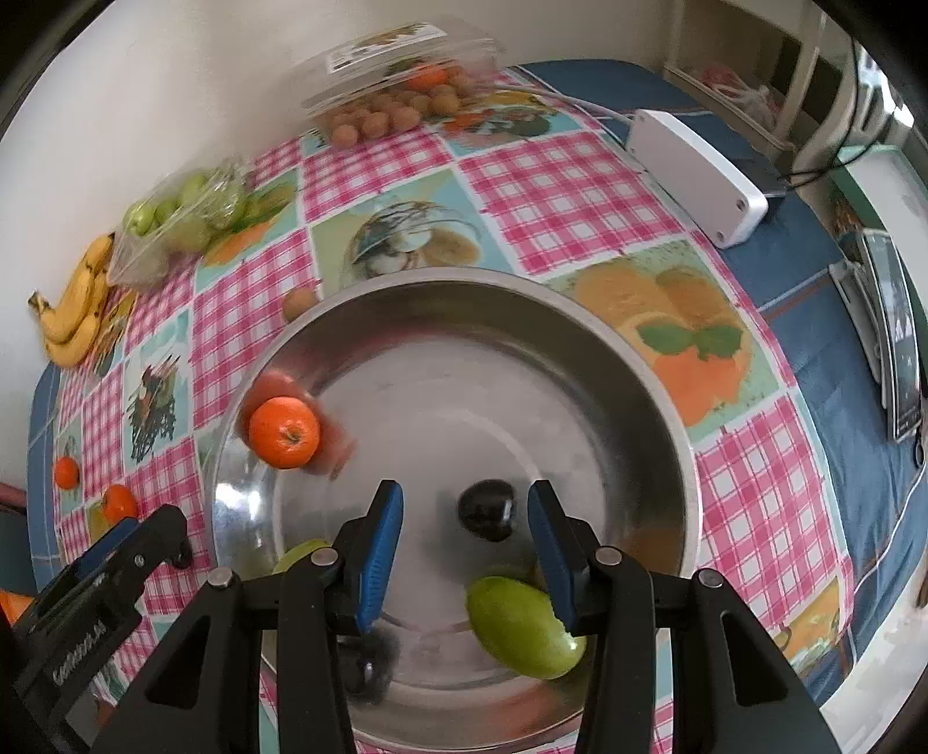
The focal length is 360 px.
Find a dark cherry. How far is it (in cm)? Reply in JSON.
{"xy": [488, 503], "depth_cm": 14.3}
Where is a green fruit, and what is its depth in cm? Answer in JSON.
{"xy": [514, 622], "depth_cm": 11.8}
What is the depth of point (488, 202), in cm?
21.4
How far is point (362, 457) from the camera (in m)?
0.178
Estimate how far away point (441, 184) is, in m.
0.225
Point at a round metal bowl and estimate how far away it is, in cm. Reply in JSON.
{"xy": [449, 378], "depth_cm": 18.2}
